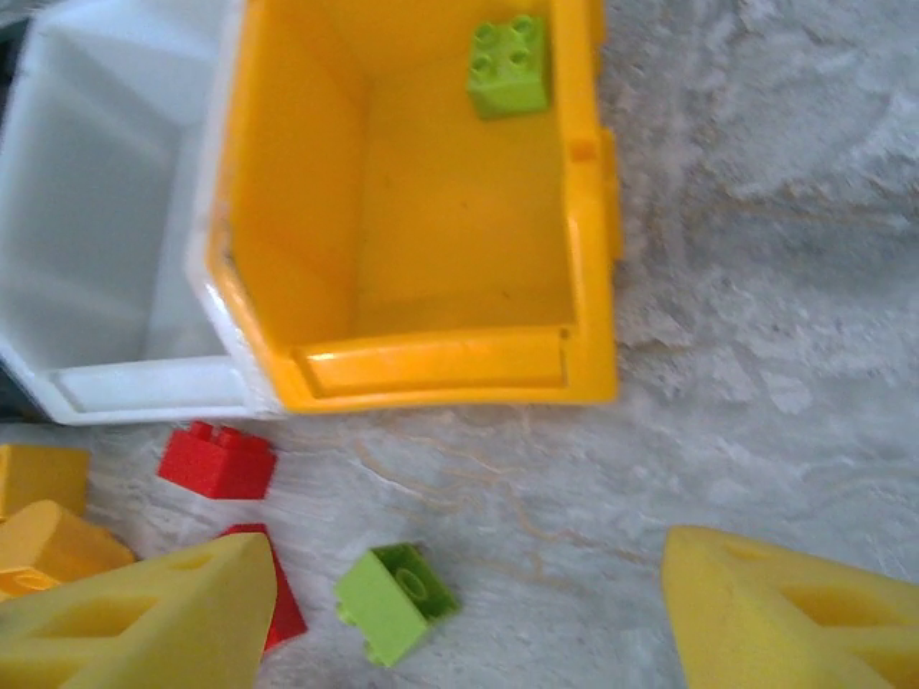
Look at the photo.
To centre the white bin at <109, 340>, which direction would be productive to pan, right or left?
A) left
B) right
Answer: A)
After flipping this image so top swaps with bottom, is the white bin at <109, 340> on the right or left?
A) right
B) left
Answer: B)
